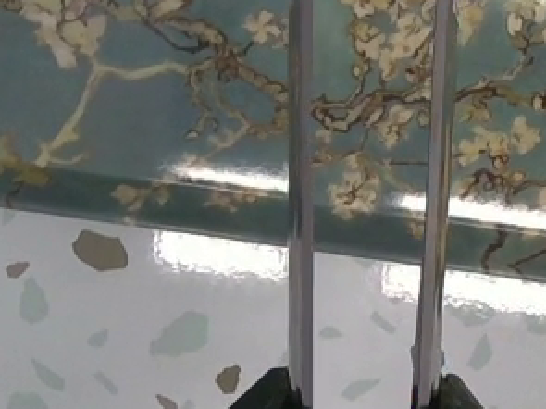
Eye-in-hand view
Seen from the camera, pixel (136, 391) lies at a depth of 0.276 m.
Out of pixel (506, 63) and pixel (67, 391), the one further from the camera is pixel (67, 391).
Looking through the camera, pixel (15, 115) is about 0.251 m away.
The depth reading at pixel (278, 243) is 0.236 m.
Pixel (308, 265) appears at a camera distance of 0.255 m.
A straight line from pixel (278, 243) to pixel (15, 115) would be 0.094 m long.
